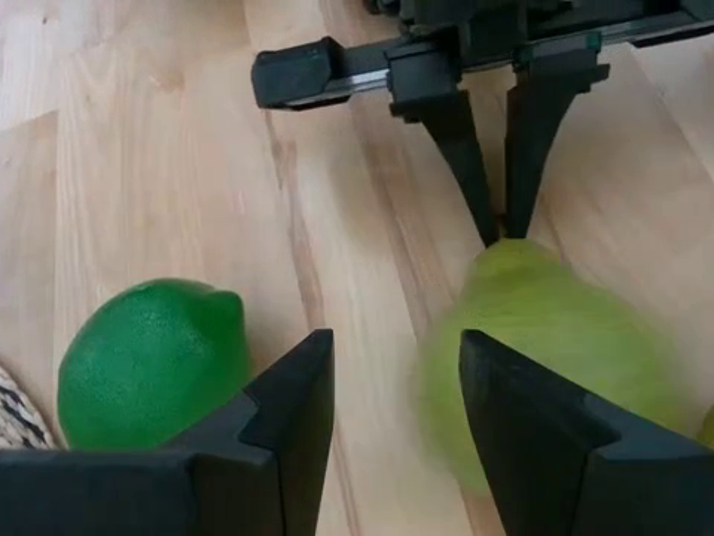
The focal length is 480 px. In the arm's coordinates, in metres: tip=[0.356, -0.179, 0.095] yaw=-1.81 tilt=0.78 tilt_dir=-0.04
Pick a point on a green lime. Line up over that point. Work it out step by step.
Green lime: at (153, 362)
Spot straight below the gripper: (420, 413)
Gap right in the image ≈ -0.091 m
Gap up in the image ≈ 0.013 m
Image right, in the arm's axes = (cos(yaw), sin(yaw)) = (cos(-1.81), sin(-1.81)) = (-0.237, -0.972)
Image up, in the arm's axes = (-sin(yaw), cos(yaw)) = (0.972, -0.237)
Move = gap right × image right + gap up × image up = -0.091 × (-0.237, -0.972) + 0.013 × (0.972, -0.237) = (0.034, 0.085) m
New position = tip + move = (0.356, -0.179) + (0.034, 0.085) = (0.390, -0.094) m
Distance to move = √(0.034² + 0.085²) = 0.092 m
Already lined up (within 0.02 m)? 0.092 ≥ 0.02, so no
